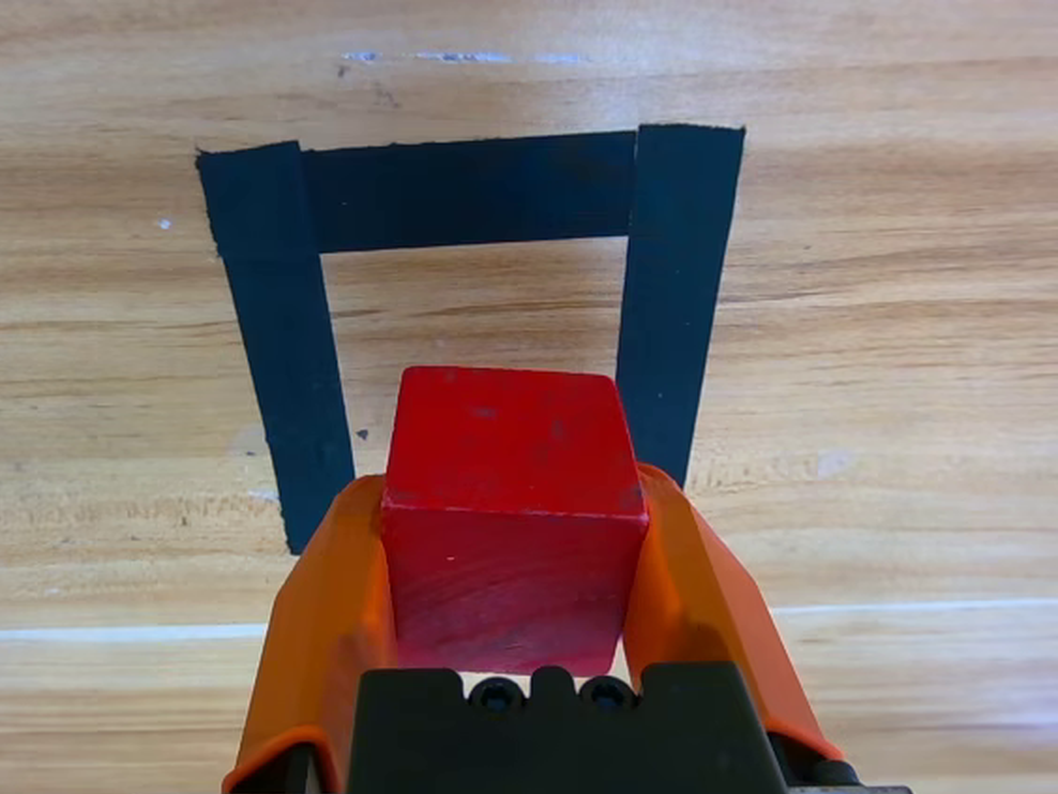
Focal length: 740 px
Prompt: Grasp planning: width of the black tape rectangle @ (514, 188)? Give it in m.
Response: about 0.019 metres

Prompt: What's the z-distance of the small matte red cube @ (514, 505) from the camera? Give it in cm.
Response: about 11.5 centimetres

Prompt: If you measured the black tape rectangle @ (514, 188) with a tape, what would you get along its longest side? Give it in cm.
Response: about 6.2 centimetres

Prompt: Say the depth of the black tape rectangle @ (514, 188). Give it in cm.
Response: about 14.2 centimetres

